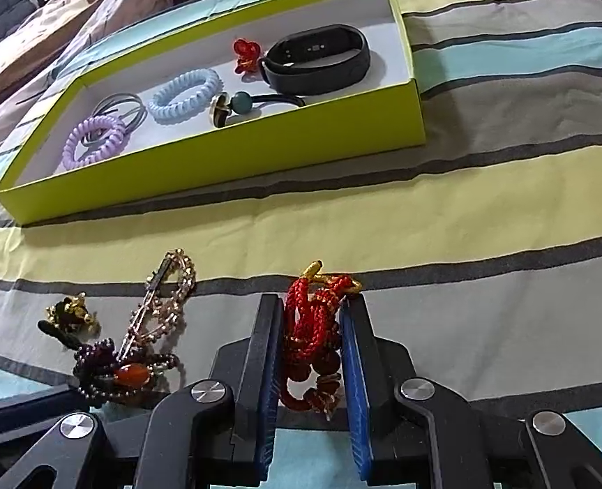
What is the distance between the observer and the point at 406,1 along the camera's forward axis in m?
0.28

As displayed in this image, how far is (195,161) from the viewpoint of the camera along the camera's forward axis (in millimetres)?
200

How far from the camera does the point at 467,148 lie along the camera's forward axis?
174 mm

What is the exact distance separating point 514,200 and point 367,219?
0.06m

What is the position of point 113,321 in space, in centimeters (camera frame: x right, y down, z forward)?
(-8.6, 3.7, 18.4)

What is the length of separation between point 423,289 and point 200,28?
26.3 cm

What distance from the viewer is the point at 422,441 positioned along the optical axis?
72 mm

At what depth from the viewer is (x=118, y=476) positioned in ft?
0.22

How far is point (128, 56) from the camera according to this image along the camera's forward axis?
31.5cm

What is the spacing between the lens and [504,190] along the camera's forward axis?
15.5cm

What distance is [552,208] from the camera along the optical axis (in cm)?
14.2

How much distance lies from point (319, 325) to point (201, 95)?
203 mm

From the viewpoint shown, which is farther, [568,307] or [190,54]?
[190,54]

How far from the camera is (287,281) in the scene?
16.7cm

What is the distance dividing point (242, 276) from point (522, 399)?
11.5 centimetres

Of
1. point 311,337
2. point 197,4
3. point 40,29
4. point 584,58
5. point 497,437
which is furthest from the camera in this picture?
point 40,29

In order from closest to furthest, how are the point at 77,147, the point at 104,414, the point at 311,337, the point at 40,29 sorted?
the point at 311,337 → the point at 104,414 → the point at 77,147 → the point at 40,29

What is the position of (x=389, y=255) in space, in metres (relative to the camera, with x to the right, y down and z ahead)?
(0.033, 0.004, 0.158)

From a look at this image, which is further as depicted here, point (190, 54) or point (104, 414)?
point (190, 54)

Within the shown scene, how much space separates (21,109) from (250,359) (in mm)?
771

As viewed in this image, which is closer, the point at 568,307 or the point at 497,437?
the point at 497,437

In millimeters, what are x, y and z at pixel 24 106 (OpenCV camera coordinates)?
(-500, -235, 628)

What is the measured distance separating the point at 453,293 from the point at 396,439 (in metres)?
0.08
